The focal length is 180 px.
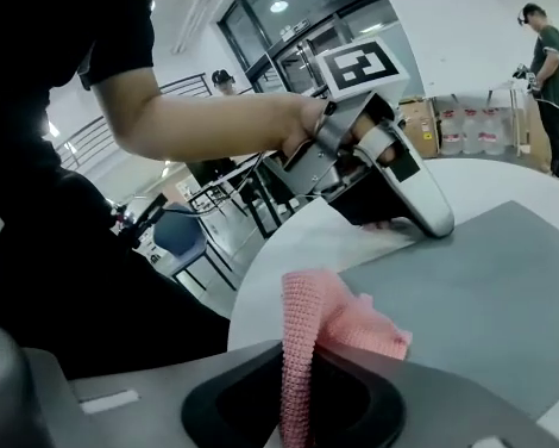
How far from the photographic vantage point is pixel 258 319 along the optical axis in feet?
0.516

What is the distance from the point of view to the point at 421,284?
0.329 ft

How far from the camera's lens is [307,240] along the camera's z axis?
23.9 centimetres

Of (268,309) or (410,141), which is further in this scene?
(410,141)

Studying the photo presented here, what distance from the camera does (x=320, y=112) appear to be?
144 mm

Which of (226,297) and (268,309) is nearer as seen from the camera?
(268,309)

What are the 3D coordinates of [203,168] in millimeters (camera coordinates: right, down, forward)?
(-739, -550, 1710)

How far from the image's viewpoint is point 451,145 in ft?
5.553

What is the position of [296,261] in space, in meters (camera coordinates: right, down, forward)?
(0.020, 0.044, 0.208)

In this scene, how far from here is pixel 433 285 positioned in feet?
0.309

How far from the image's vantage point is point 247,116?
0.591 feet

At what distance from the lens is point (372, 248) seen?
167mm

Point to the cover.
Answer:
(512, 297)

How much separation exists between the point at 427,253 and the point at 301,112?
0.171 m

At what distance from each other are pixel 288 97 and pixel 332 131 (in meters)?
0.071

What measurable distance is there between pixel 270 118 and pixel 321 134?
63 millimetres

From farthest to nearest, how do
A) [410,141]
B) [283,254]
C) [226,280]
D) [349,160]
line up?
[410,141], [226,280], [283,254], [349,160]

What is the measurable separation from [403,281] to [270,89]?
527.4 cm

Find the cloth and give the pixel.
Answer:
(328,321)
